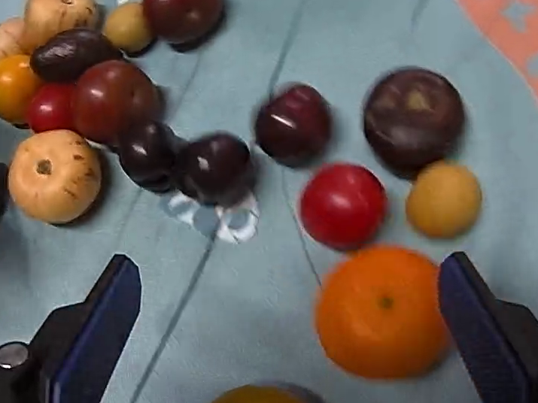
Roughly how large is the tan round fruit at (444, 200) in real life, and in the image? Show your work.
Physical span ≈ 2.7 cm
Edges: (427, 236), (462, 165)
Span in pixels = √((462 − 427)² + (236 − 165)²) = 79 px
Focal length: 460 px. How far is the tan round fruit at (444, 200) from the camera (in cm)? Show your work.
Distance from the camera = focal length × physical span ÷ span in pixels = 460 × 2.7 ÷ 79 = 15.7 cm
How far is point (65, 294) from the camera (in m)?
0.180
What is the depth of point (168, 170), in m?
0.181
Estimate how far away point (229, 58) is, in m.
0.221
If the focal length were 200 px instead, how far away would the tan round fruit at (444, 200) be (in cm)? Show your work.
Distance from the camera = focal length × physical span ÷ span in pixels = 200 × 2.7 ÷ 79 = 6.8 cm
